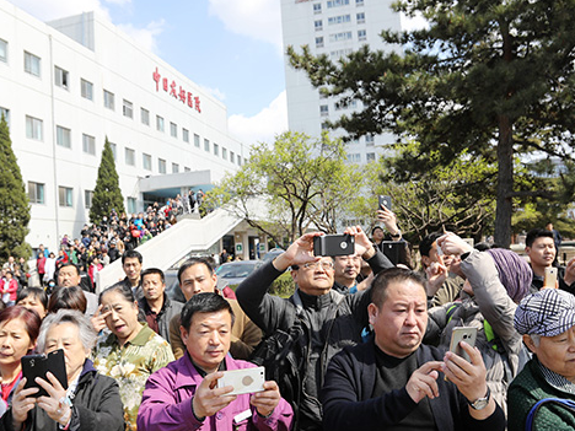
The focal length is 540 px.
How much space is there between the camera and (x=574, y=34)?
32.8 feet

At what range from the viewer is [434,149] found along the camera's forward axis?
12.8 m

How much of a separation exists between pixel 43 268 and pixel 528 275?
19885 millimetres

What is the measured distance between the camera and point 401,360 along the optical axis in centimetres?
231

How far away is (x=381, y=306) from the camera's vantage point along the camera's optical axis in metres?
2.28

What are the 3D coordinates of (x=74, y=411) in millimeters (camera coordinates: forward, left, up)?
(2221, 921, -850)

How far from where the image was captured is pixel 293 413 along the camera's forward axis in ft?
8.27

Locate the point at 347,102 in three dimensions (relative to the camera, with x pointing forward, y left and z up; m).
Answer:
(12.77, -1.36, 2.63)

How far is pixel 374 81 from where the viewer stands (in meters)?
12.2

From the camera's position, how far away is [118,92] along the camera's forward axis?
32567mm

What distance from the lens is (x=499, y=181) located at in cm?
1254

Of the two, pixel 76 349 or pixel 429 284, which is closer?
pixel 76 349

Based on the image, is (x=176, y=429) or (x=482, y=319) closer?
(x=176, y=429)

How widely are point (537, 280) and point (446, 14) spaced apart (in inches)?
331

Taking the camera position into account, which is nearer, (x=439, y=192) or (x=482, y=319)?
(x=482, y=319)

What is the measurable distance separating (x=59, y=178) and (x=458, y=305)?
26.8 metres

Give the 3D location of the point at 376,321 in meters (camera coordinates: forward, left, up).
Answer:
(2.33, -0.38, -0.46)

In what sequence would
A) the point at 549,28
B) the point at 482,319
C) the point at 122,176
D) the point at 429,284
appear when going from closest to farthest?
the point at 482,319, the point at 429,284, the point at 549,28, the point at 122,176

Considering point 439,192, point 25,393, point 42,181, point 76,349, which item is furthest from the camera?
point 42,181

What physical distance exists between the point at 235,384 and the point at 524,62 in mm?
10337

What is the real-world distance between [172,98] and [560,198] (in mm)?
33091

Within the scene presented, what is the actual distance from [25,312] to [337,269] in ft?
6.46

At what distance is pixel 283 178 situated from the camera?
21.8 meters
